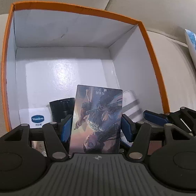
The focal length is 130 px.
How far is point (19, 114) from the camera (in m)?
0.18
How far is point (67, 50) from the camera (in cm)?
25.1
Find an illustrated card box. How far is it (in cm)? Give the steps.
Position in the image: (97, 120)
Edges: (72, 119), (120, 124)
Apparent size = sqrt((120 - 72)^2 + (124 - 119)^2) = 48 px
Physical size: about 4.9 cm
Depth = focal length * physical size / apparent size = 130 * 4.9 / 48 = 13.3 cm
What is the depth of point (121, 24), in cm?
21.0
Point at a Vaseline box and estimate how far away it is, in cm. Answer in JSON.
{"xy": [36, 117], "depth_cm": 19.3}
